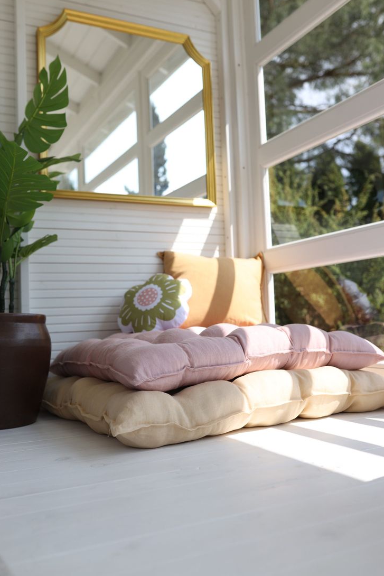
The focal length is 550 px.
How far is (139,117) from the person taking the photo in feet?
10.6

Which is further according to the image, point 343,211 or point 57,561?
point 343,211

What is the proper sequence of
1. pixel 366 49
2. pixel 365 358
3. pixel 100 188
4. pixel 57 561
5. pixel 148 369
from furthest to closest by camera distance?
pixel 100 188 > pixel 366 49 > pixel 365 358 > pixel 148 369 > pixel 57 561

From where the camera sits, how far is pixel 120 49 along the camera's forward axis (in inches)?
126

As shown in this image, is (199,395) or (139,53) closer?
(199,395)

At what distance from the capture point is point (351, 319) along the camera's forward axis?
8.71ft

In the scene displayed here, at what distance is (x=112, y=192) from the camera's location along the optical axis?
10.3ft

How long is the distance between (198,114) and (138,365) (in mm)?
2181

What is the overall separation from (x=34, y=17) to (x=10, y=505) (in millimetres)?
2740

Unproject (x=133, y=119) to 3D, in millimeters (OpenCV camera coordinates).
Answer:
(-339, -982, 3206)

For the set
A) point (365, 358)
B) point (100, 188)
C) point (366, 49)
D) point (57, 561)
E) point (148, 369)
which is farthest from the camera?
point (100, 188)

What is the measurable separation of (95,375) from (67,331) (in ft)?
3.15

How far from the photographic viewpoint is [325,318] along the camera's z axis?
2.81 m

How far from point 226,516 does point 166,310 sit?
1.77 m

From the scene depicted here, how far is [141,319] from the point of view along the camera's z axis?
278cm

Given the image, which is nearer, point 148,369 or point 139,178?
point 148,369

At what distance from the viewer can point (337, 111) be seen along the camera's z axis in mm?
2670

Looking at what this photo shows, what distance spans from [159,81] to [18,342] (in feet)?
6.28

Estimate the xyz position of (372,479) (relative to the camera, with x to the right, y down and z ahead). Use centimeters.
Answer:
(41, 43, 124)

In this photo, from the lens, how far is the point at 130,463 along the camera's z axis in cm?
147

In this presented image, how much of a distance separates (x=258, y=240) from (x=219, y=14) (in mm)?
1474

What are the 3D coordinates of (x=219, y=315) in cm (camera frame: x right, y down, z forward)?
(15, 15, 297)

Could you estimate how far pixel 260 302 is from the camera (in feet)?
10.2
